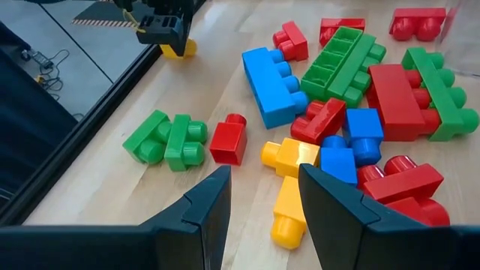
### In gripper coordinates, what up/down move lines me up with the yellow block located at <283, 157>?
down by 47 millimetres

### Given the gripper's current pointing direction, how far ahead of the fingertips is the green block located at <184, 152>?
156 millimetres

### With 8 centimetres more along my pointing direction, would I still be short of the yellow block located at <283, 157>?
yes

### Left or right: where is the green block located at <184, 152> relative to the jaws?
left

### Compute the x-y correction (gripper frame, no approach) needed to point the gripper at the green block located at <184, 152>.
left by 76 millimetres, down by 55 millimetres

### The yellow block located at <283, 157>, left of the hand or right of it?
right

